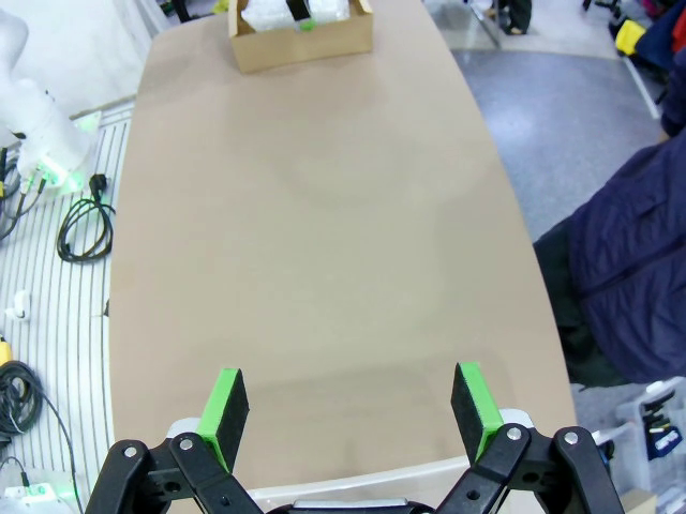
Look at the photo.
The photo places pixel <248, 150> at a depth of 565 mm.
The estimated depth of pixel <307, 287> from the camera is 485 mm.
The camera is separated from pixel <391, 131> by 566 mm.
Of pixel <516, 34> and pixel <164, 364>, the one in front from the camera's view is pixel <164, 364>.
